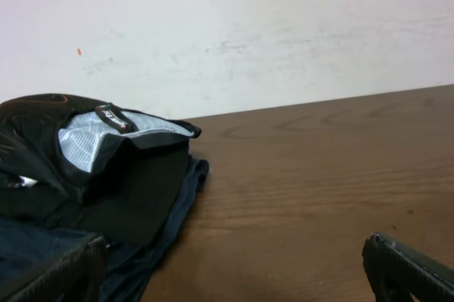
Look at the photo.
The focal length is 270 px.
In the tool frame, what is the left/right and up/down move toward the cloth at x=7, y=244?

Left: 0.184 m / down: 0.091 m.

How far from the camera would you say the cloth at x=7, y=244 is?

~0.218 m.

